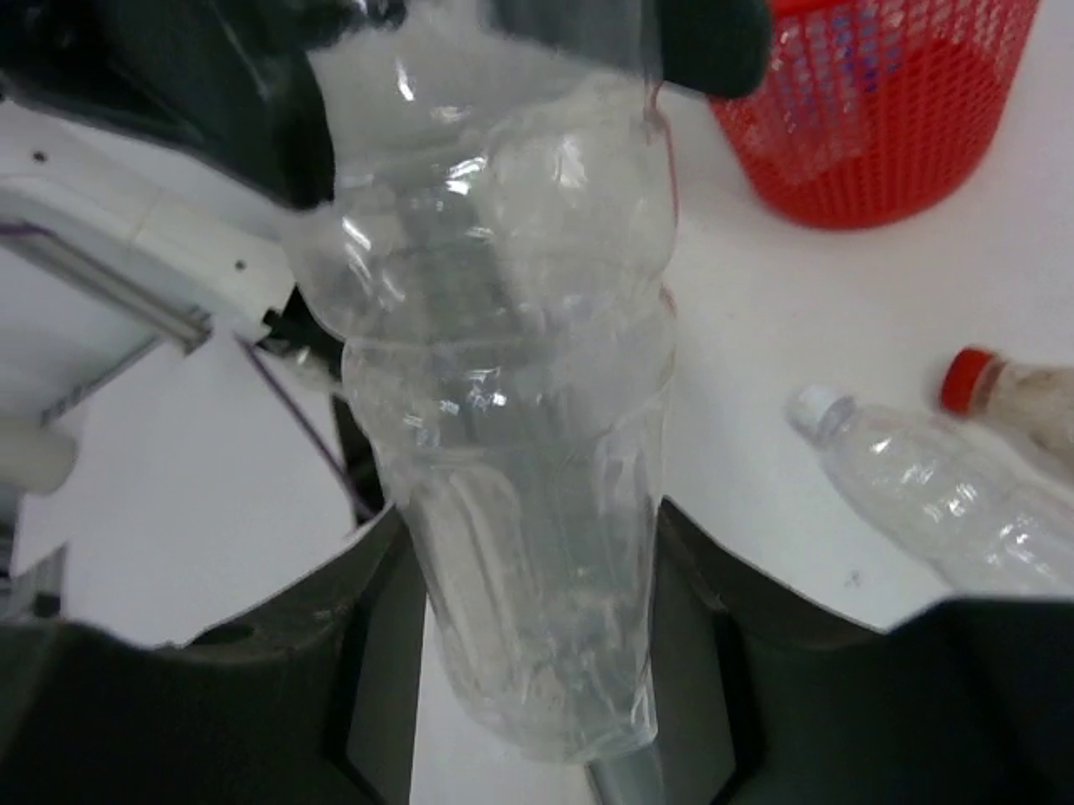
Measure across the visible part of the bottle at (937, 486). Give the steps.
Physical size ~ 7.0 cm
Edge pixels: (900, 544), (967, 443)
Size in the image = sqrt((967 - 900)**2 + (544 - 443)**2) = 121 px
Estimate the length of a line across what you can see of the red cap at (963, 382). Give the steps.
Physical size ~ 3.8 cm
Edge pixels: (950, 409), (980, 349)
Size in the image = sqrt((980 - 950)**2 + (409 - 349)**2) = 67 px
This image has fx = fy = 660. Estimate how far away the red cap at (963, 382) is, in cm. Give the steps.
Distance = focal length * physical size / size in the image = 660 * 3.8 / 67 = 37.4 cm
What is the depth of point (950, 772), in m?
0.039
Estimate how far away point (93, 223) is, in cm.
40.9
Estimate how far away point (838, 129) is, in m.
0.389
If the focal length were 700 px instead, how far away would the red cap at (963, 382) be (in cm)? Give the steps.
Distance = focal length * physical size / size in the image = 700 * 3.8 / 67 = 39.7 cm
